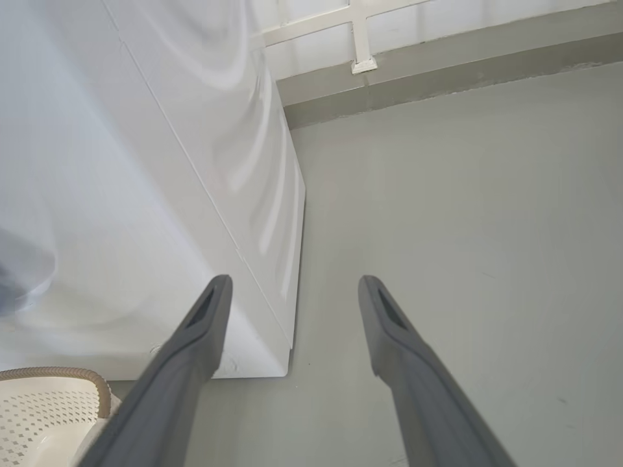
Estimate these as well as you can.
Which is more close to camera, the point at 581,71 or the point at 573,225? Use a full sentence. Of the point at 573,225 and the point at 581,71, the one nearer the lens is the point at 573,225.
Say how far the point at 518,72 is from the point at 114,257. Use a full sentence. The actual distance between the point at 518,72 and the point at 114,257 is close to 906mm.
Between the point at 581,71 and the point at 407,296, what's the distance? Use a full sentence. The actual distance between the point at 581,71 and the point at 407,296 is close to 708mm.
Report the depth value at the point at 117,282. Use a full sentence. The point at 117,282 is at a depth of 258mm.
